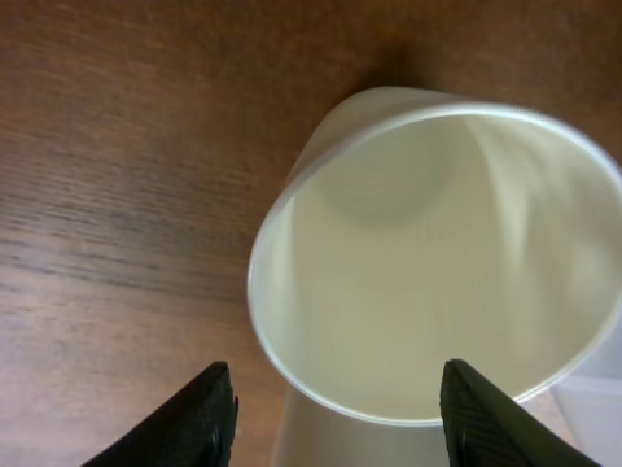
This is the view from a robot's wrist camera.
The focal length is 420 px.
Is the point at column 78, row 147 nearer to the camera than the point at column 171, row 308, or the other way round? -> the point at column 78, row 147
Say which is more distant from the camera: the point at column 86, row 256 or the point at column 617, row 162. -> the point at column 86, row 256
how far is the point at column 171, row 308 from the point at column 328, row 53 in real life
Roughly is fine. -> 12 cm
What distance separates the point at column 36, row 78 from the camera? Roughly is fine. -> 15 cm
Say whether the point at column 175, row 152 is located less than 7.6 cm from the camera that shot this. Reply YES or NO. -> NO
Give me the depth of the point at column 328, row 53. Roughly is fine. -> 14 cm
